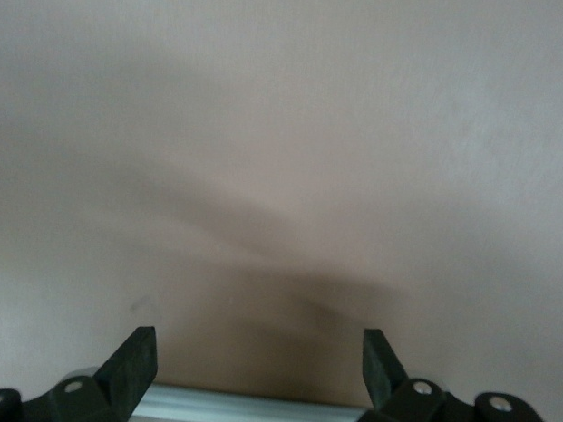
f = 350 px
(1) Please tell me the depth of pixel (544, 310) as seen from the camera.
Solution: Maybe 26.6 centimetres.
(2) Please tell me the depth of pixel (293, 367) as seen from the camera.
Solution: Maybe 29.3 centimetres.
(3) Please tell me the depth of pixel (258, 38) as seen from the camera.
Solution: Maybe 21.9 centimetres.
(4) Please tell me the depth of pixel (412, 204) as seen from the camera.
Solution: Maybe 24.6 centimetres.
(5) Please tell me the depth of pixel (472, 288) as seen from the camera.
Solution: Maybe 26.3 centimetres.
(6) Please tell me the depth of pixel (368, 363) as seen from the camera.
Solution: Maybe 14.0 centimetres.
